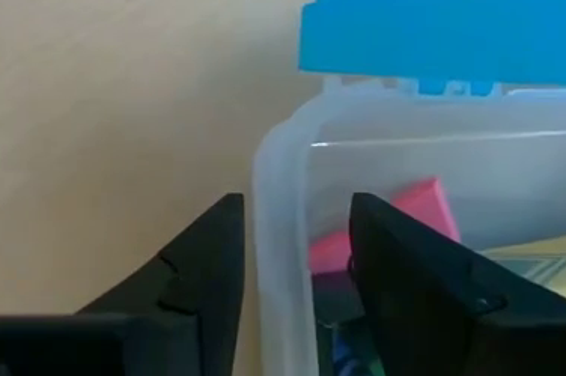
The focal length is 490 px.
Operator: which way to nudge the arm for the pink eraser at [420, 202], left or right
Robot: Right
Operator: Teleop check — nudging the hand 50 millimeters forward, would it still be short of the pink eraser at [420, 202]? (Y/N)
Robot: N
